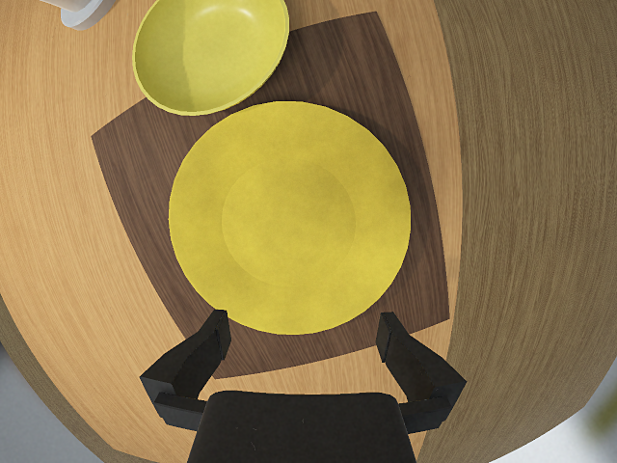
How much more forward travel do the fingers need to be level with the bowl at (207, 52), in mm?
Approximately 132 millimeters.

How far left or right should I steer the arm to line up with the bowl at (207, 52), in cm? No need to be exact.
Left by 9 centimeters.

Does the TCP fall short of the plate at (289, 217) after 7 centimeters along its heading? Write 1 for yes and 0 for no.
1

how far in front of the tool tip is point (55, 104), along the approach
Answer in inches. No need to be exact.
Approximately 6 inches.

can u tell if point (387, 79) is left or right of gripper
Right.

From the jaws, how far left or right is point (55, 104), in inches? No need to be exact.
Left by 12 inches.

